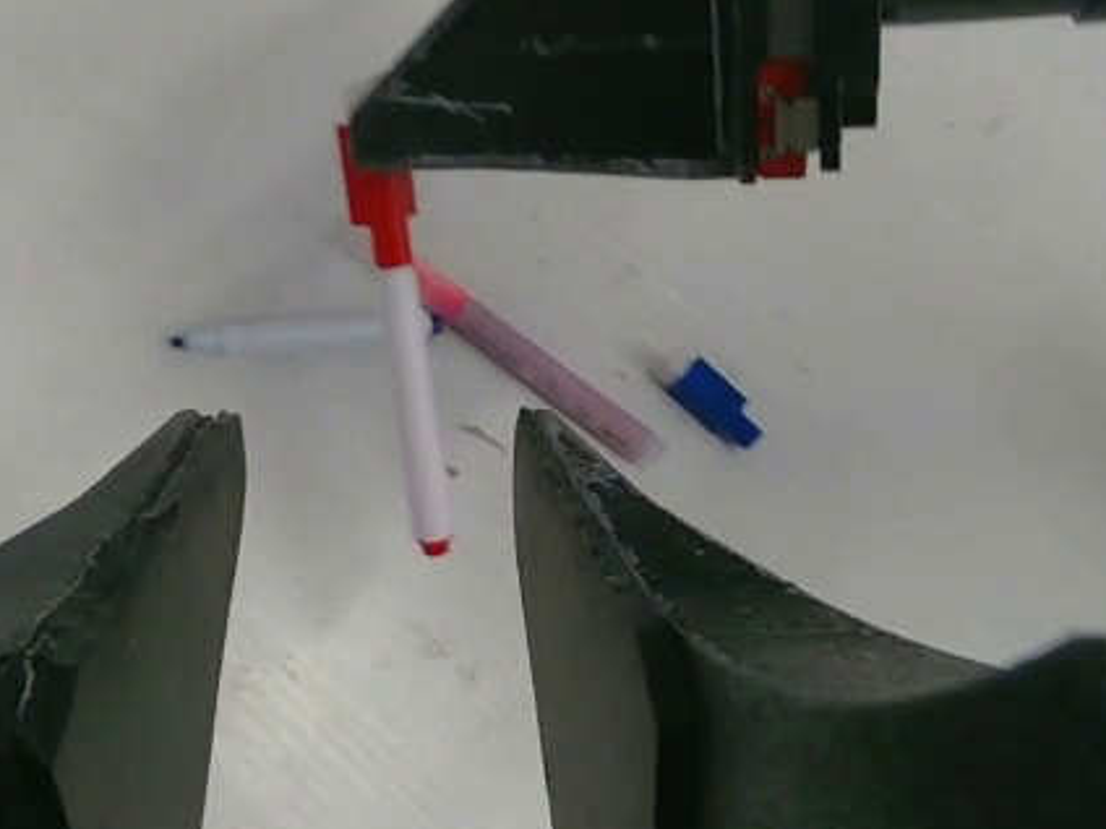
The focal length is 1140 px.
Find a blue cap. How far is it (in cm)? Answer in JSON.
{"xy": [705, 394], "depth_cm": 37.5}
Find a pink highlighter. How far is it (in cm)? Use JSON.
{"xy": [512, 350], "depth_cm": 37.0}
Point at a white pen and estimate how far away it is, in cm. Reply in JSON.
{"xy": [303, 334], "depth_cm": 35.8}
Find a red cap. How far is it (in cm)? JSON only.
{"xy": [382, 191], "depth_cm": 24.8}
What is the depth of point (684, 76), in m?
0.209
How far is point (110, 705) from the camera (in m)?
0.085
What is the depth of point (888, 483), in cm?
39.3
